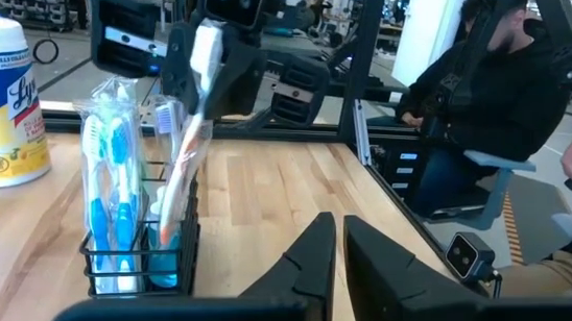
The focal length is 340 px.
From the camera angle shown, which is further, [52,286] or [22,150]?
[22,150]

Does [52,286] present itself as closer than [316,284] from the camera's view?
No

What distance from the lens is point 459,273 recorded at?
0.407m

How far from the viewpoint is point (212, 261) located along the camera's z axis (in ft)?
1.318

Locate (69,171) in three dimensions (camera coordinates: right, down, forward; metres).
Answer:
(-0.338, 0.018, 0.547)

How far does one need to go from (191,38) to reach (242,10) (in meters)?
0.049

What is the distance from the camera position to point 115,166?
255 millimetres

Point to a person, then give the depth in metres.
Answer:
(493, 93), 1.085 metres

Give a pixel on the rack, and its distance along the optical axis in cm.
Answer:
[138, 243], 29.0 cm

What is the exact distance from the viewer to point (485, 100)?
109.0 centimetres

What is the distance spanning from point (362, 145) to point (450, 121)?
27.7cm

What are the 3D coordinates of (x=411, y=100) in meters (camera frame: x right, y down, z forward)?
(0.433, -0.206, 1.139)

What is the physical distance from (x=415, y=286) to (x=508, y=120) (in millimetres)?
1248

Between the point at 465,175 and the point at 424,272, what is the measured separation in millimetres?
1325

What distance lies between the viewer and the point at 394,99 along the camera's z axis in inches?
45.17

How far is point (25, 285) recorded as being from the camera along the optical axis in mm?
347

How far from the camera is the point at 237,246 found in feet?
1.413

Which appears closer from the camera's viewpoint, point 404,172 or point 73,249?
point 73,249

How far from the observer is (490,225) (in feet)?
4.305
